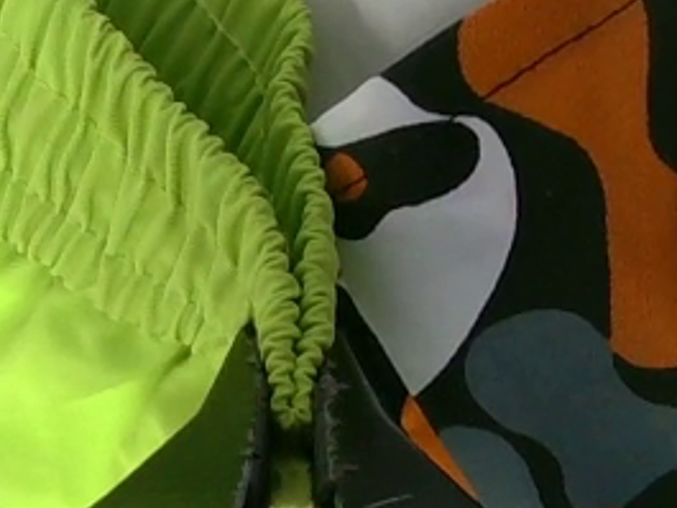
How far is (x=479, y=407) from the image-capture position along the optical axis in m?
0.149

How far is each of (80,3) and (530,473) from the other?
0.361 ft

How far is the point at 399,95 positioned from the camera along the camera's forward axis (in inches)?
5.68

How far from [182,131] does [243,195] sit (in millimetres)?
18

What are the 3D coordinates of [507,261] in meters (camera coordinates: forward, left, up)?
(0.144, -0.025, -0.001)

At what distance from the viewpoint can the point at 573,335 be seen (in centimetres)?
14.4

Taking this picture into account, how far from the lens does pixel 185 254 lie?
168mm

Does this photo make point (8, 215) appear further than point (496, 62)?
Yes

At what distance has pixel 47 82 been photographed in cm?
17.6

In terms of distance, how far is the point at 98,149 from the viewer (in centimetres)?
17.4

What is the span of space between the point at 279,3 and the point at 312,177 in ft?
0.124

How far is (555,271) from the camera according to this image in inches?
5.62

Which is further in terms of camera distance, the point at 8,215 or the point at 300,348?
the point at 8,215

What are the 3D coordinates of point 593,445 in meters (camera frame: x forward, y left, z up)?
(0.146, -0.038, -0.029)

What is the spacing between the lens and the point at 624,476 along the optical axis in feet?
0.478

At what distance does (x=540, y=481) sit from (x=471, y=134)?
2.11 inches

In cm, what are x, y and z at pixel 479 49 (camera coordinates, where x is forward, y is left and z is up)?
(14.0, -2.0, 2.9)

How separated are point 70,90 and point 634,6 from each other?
0.097m

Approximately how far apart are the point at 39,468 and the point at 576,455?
114 mm

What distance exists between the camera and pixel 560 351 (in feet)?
0.474
